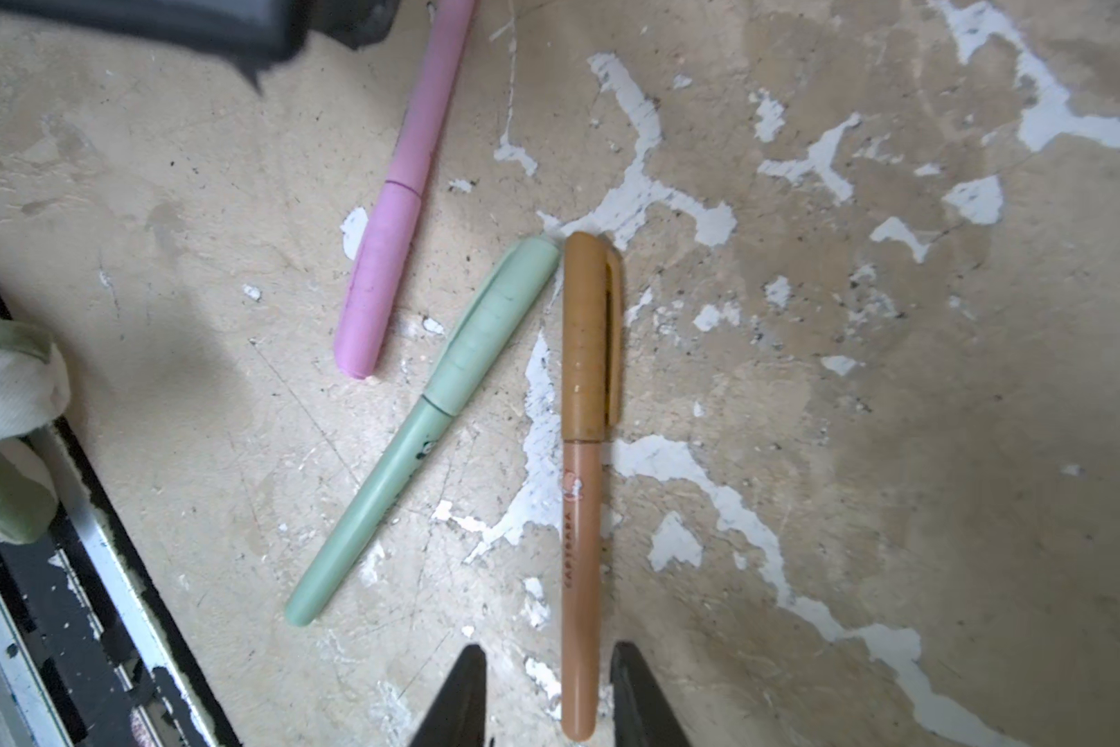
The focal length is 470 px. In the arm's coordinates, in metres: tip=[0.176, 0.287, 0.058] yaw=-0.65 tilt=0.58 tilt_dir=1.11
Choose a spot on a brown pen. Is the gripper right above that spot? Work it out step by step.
Brown pen: pixel (581, 511)
Where the gripper would land: (561, 613)
Offset right in the image ≈ 0.005 m
Offset up in the image ≈ 0.028 m
Image right, in the arm's axes = (cos(yaw), sin(yaw)) = (cos(-0.65), sin(-0.65)) = (0.796, -0.605)
Image up, in the arm's axes = (-sin(yaw), cos(yaw)) = (0.605, 0.796)
Move = offset right × image right + offset up × image up = 0.005 × (0.796, -0.605) + 0.028 × (0.605, 0.796) = (0.021, 0.019) m
New position = tip + move = (0.176, 0.287) + (0.021, 0.019) = (0.197, 0.306) m
Length of the move = √(0.021² + 0.019²) = 0.028 m
Lined up (within 0.02 m)? 0.028 ≥ 0.02, so no
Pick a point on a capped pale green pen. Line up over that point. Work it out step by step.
Capped pale green pen: pixel (397, 463)
Where the gripper would land: (561, 613)
Offset right in the image ≈ -0.050 m
Offset up in the image ≈ 0.040 m
Image right, in the arm's axes = (cos(yaw), sin(yaw)) = (cos(-0.65), sin(-0.65)) = (0.796, -0.605)
Image up, in the arm's axes = (-sin(yaw), cos(yaw)) = (0.605, 0.796)
Move = offset right × image right + offset up × image up = -0.050 × (0.796, -0.605) + 0.040 × (0.605, 0.796) = (-0.016, 0.062) m
New position = tip + move = (0.176, 0.287) + (-0.016, 0.062) = (0.160, 0.349) m
Length of the move = √((-0.016)² + 0.062²) = 0.064 m
Lined up before the move (within 0.02 m)? 0.064 ≥ 0.02, so no
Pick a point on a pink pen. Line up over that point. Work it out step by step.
Pink pen: pixel (394, 217)
Where the gripper would land: (561, 613)
Offset right in the image ≈ -0.053 m
Offset up in the image ≈ 0.111 m
Image right, in the arm's axes = (cos(yaw), sin(yaw)) = (cos(-0.65), sin(-0.65)) = (0.796, -0.605)
Image up, in the arm's axes = (-sin(yaw), cos(yaw)) = (0.605, 0.796)
Move = offset right × image right + offset up × image up = -0.053 × (0.796, -0.605) + 0.111 × (0.605, 0.796) = (0.025, 0.120) m
New position = tip + move = (0.176, 0.287) + (0.025, 0.120) = (0.201, 0.407) m
Length of the move = √(0.025² + 0.120²) = 0.123 m
Lined up before the move (within 0.02 m)? 0.123 ≥ 0.02, so no
